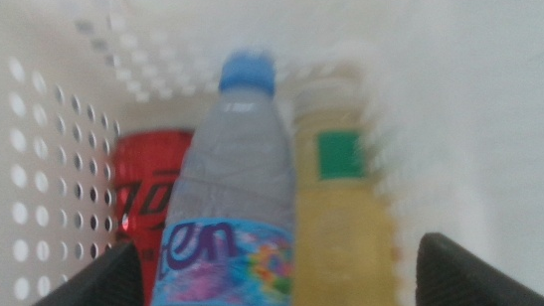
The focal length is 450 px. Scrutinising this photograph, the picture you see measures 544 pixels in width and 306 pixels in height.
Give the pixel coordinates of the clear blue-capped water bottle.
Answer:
[229, 225]

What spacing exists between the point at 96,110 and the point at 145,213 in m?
0.069

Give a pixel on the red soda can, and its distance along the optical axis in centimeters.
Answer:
(144,201), 27.9 centimeters

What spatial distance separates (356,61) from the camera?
0.284 m

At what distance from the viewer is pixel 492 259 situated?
11.24 inches

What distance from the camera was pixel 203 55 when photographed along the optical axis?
0.885ft

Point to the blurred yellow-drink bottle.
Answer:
(344, 225)

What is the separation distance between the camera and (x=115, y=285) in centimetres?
9.9

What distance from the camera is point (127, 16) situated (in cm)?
22.7

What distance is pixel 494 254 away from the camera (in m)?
0.286

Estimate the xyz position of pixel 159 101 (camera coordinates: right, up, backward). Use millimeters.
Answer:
(-77, 35, -311)

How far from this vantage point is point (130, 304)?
4.23 inches

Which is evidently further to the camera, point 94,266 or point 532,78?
point 532,78

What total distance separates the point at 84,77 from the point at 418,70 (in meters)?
0.199

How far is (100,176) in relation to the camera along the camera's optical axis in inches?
10.51

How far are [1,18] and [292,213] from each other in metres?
0.154

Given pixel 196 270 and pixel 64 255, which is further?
pixel 64 255

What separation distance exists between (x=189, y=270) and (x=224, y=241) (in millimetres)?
18

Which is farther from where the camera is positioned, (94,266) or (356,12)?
(356,12)

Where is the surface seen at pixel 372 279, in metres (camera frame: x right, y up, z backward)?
(0.053, -0.068, -0.240)
